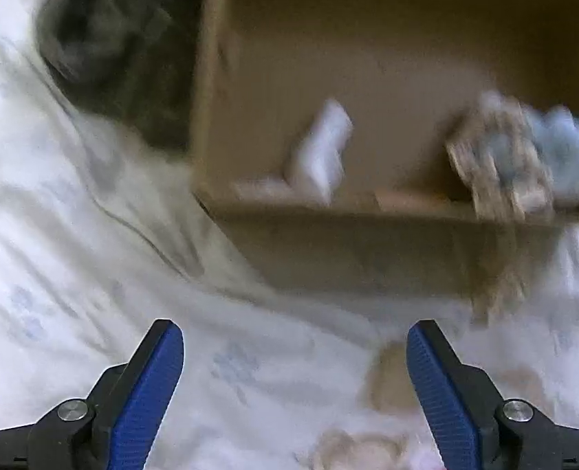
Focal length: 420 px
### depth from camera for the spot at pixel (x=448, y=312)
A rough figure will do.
Roughly 245 mm.

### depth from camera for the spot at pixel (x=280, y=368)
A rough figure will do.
Roughly 216 mm.

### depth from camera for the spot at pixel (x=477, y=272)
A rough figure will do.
Roughly 258 mm.

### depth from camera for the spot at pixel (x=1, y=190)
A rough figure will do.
Roughly 226 mm.

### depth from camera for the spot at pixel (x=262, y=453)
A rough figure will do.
Roughly 197 mm.

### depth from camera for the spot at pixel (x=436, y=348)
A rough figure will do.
Roughly 99 mm.

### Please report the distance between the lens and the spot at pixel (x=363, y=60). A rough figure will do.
I'd say 274 mm.

